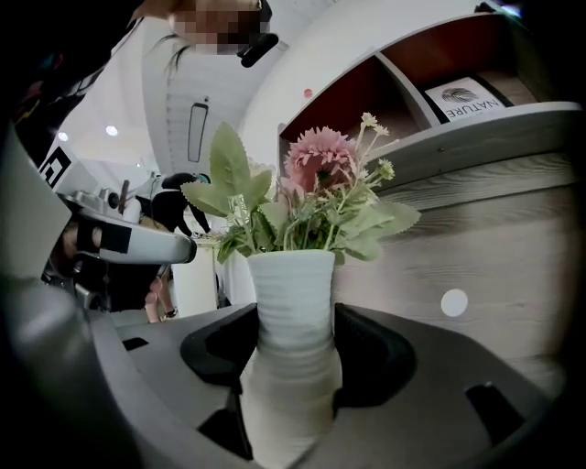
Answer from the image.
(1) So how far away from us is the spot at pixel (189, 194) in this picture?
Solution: Approximately 8.4 cm
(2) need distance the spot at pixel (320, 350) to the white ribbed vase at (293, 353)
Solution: Approximately 1.7 cm
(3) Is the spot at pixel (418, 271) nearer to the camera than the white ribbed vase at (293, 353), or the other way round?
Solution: The white ribbed vase at (293, 353)
